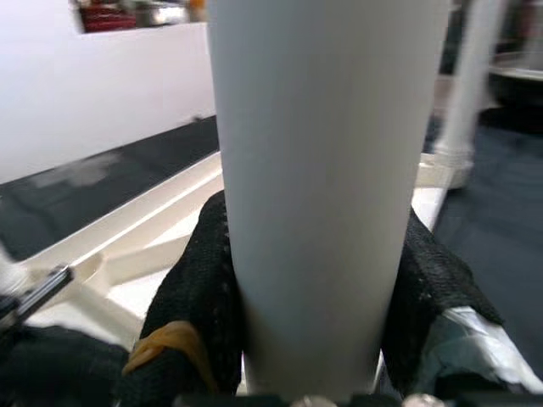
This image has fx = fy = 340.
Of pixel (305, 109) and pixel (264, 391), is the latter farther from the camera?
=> Yes.
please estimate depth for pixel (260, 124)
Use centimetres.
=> 5.3 centimeters.
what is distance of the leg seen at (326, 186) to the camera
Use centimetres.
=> 5.2 centimeters.
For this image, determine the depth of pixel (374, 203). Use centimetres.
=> 5.4 centimeters.
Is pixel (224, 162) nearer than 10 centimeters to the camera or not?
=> Yes.
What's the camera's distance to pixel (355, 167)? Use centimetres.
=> 5.2 centimeters.
